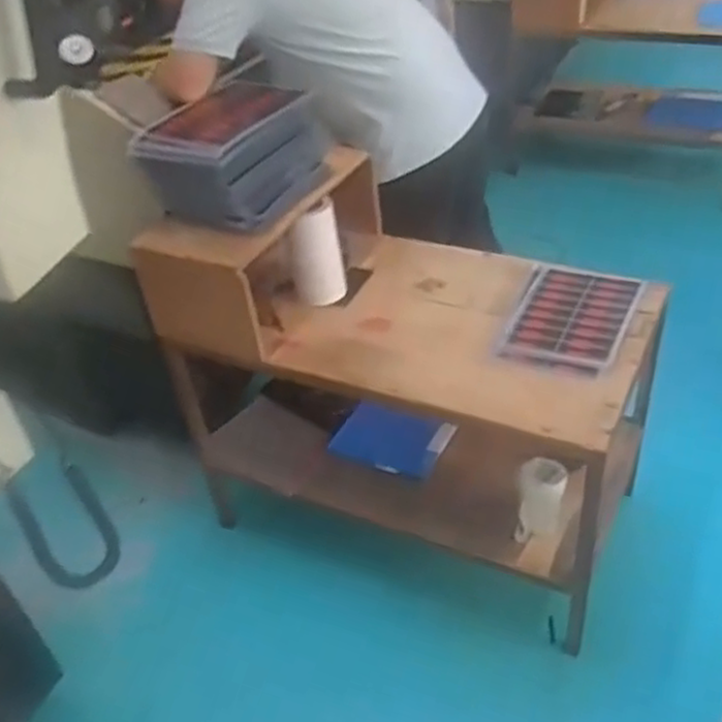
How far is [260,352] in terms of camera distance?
4.481 feet

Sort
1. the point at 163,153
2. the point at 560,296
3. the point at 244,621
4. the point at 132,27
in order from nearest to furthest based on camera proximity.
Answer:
the point at 163,153
the point at 560,296
the point at 244,621
the point at 132,27

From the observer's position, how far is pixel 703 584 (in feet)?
5.145

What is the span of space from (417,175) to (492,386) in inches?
23.76

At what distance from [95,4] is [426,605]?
1.661 metres

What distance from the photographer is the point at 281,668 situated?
5.255 ft

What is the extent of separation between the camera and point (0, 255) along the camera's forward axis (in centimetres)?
77.0

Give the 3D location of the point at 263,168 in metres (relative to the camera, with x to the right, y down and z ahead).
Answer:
(-0.168, -0.333, 1.347)

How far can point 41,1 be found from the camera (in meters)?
1.806

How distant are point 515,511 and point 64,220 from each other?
95.2 centimetres

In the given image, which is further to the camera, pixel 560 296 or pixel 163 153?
pixel 560 296

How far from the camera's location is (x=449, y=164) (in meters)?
1.702

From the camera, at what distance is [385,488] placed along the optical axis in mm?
1604

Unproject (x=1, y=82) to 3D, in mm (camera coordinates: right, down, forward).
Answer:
(-338, -262, 736)

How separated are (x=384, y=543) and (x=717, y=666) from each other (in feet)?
2.247

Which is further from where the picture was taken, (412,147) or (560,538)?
(412,147)

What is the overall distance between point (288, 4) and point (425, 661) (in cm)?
132.3

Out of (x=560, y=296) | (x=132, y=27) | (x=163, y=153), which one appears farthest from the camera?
(x=132, y=27)

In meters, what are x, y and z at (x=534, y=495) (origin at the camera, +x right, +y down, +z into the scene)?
(0.321, 0.248, 1.415)

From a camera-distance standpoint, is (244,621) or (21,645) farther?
(244,621)

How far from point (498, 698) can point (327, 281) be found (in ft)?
2.959

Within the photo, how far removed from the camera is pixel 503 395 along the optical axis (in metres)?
1.285

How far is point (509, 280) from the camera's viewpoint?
1507mm
